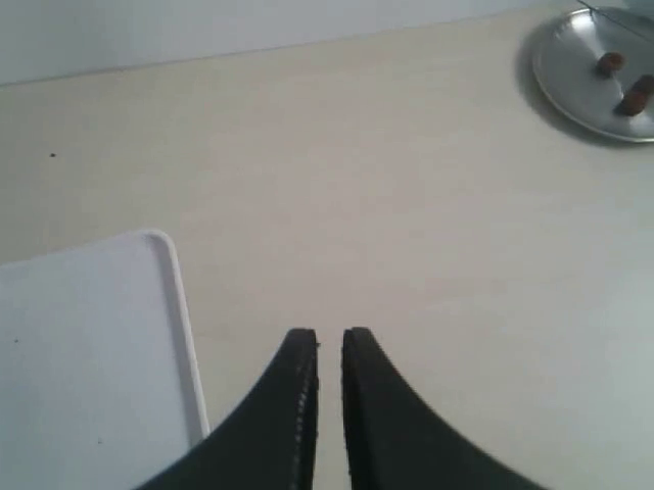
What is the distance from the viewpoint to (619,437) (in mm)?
437

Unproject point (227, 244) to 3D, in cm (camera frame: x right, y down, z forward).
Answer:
(-10.0, 1.9, 51.3)

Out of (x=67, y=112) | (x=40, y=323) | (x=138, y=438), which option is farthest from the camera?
(x=67, y=112)

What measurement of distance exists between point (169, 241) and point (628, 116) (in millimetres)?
535

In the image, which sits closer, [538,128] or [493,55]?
[538,128]

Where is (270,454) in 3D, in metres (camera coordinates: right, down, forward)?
(-0.007, 0.031, 0.068)

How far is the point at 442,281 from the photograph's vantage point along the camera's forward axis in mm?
496

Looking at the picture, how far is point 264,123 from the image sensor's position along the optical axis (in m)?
0.578

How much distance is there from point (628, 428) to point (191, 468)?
490 millimetres

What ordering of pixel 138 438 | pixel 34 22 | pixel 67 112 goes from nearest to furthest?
pixel 138 438 < pixel 34 22 < pixel 67 112

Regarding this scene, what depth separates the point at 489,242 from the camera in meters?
0.515

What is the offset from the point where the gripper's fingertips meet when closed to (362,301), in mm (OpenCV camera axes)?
(34, 40, 367)

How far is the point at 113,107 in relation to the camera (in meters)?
0.589

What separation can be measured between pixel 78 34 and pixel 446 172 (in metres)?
0.427

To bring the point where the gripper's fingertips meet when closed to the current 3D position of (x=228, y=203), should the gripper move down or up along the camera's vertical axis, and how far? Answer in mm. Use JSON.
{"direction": "up", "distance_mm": 57}

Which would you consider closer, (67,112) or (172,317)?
(172,317)

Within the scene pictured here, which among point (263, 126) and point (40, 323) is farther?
point (263, 126)

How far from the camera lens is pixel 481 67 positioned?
61.6cm

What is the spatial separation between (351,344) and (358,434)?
22 millimetres

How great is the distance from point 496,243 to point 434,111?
0.567 feet

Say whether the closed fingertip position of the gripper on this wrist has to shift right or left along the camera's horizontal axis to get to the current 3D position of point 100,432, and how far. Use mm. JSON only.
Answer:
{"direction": "left", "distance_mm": 194}

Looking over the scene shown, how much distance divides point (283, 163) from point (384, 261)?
0.157 metres

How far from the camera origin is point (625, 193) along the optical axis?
21.33 inches

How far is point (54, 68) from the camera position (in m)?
0.590

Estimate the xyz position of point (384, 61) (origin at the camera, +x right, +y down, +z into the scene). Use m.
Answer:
(0.073, -0.200, 0.618)

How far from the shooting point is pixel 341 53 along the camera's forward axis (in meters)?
0.623

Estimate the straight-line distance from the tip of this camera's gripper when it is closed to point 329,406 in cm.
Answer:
35.0
